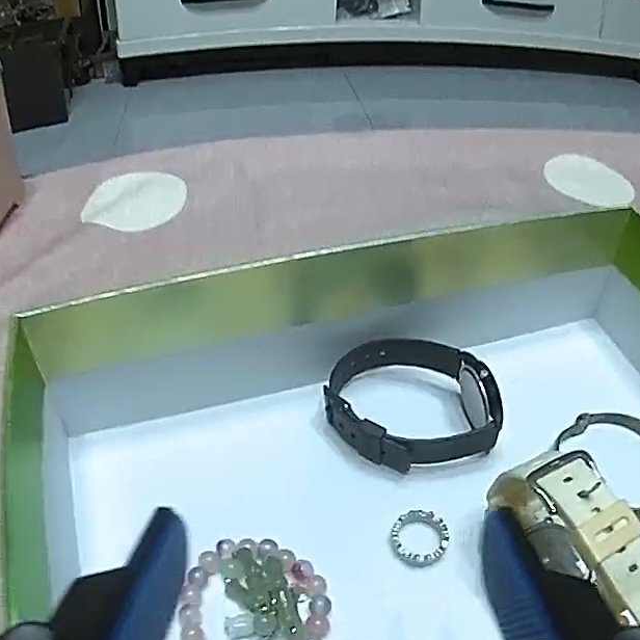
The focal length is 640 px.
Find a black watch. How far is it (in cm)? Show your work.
Location: (484, 411)
Edges: (328, 422), (495, 381)
Size in pixels = √((495 − 328)² + (422 − 381)²) = 172 px
Physical size ≈ 6.9 cm
Depth = focal length × physical size ÷ size in pixels = 640 × 6.9 ÷ 172 = 25.7 cm
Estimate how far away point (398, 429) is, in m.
0.269
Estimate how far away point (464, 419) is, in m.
0.274
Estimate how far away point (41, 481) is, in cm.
19.8
